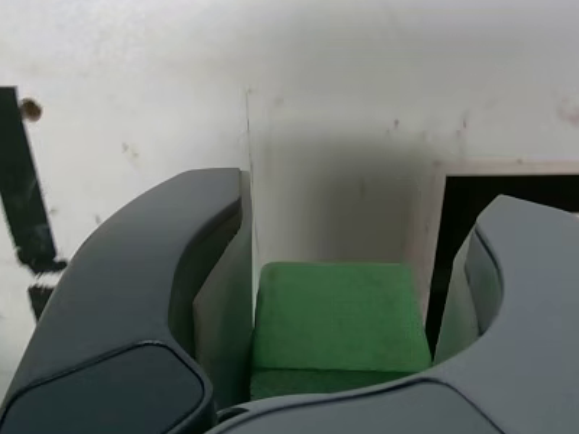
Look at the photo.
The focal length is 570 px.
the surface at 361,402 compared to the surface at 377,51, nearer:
The surface at 361,402.
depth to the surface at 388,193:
235 millimetres.
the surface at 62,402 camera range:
66 millimetres.
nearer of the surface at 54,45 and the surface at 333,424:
The surface at 333,424.
